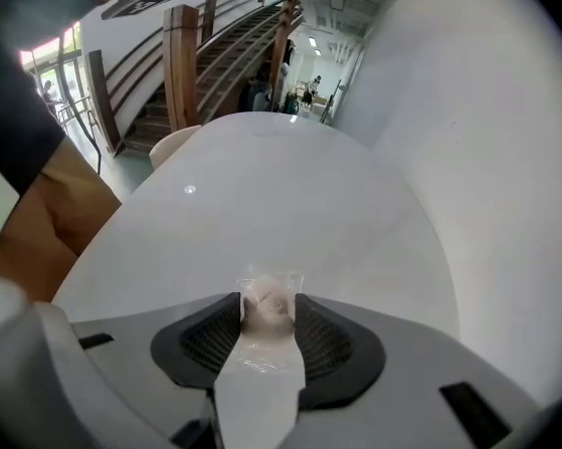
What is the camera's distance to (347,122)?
154.5cm

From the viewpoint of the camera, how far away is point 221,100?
4.125 feet

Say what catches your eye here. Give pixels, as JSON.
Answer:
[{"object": "white bench", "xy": [278, 191]}]

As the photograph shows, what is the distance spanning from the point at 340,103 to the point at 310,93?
138.4 centimetres

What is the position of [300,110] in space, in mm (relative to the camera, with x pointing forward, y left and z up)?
(3452, -541, 2988)

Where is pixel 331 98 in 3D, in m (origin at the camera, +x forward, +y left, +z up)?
(2.812, -1.187, 2.852)

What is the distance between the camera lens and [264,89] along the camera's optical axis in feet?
5.50

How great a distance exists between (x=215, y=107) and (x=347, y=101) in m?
1.95

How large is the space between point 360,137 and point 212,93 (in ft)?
4.19

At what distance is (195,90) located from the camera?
74.8 centimetres

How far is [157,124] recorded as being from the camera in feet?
4.11

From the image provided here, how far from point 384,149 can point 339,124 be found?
1.97 metres

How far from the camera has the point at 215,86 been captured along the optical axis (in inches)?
38.46

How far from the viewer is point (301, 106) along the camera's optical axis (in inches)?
138.95

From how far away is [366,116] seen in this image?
0.94 m
